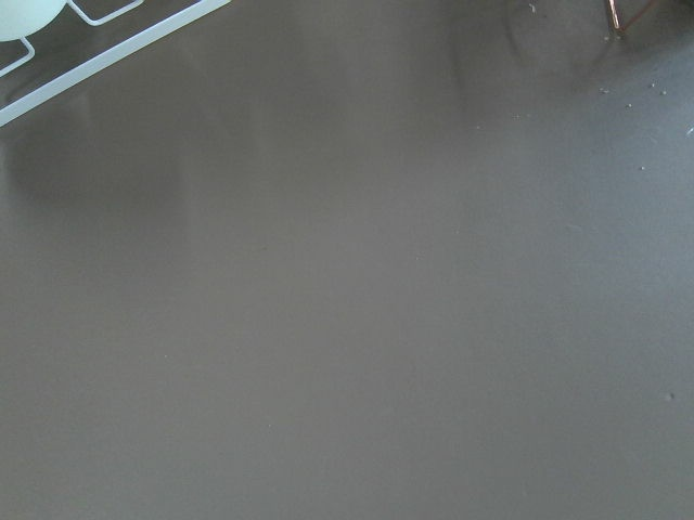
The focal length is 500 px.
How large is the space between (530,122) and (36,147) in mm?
359

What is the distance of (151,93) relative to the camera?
36.7 cm

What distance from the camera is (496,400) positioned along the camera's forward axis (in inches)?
13.73

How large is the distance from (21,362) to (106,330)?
6.2 cm

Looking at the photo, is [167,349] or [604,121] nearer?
[167,349]

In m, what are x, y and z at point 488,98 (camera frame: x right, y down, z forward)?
(0.105, -0.123, 0.374)

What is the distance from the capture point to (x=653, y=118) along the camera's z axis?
377mm

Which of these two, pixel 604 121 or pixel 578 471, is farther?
pixel 604 121

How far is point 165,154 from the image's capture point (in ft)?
1.188

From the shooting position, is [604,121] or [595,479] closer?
[595,479]

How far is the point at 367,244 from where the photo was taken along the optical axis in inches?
14.05

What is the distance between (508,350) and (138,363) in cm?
25.5

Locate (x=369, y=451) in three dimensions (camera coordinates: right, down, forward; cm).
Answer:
(1.5, 12.7, 34.1)

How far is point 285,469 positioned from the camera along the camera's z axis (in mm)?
338

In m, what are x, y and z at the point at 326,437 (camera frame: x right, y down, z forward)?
(-0.014, 0.118, 0.341)

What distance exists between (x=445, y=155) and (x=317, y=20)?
140 millimetres

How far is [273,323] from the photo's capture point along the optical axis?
13.71 inches

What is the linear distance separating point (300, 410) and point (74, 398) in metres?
0.154

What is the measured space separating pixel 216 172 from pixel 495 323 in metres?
0.225

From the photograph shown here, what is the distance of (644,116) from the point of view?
0.377 m

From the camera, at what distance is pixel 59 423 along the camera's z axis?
1.114ft
